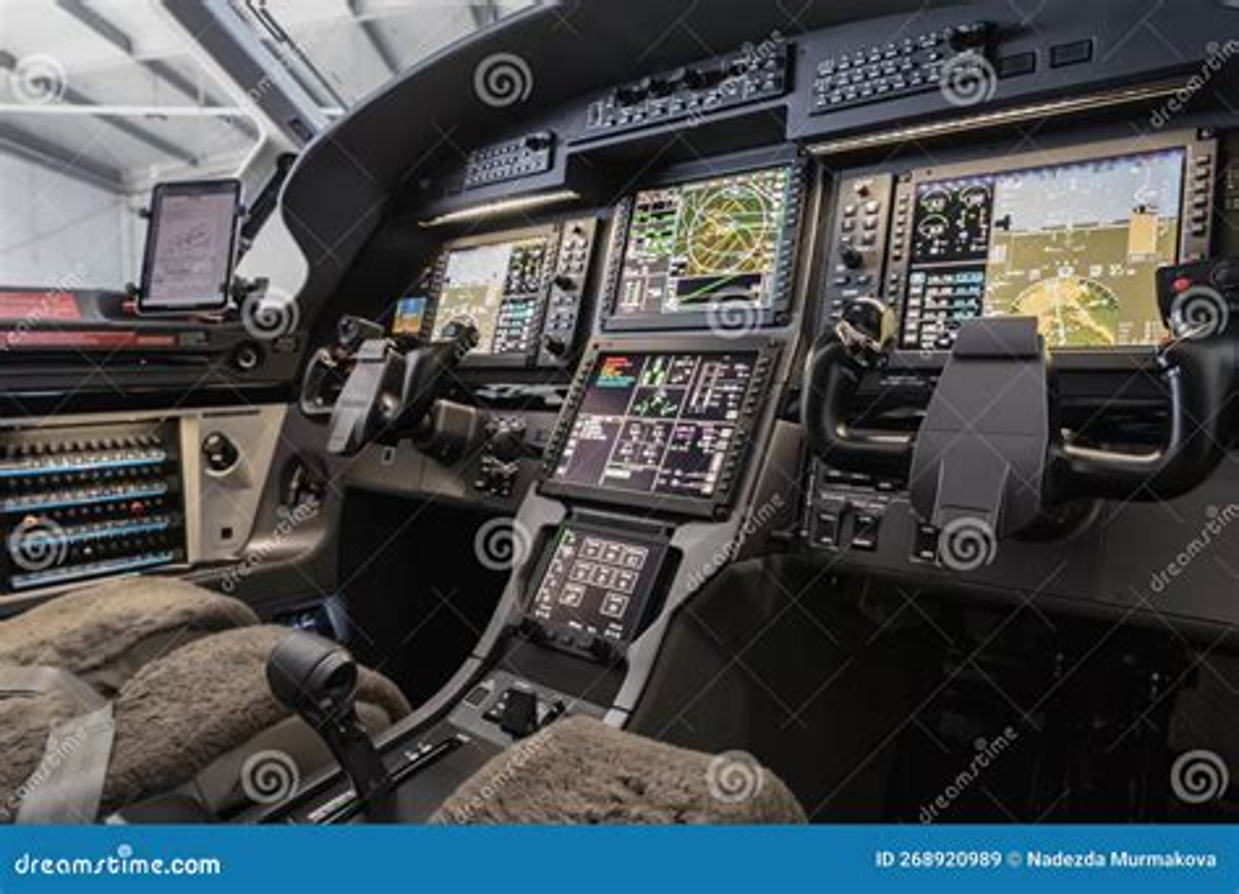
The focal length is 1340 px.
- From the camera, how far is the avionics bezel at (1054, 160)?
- around 1.2m
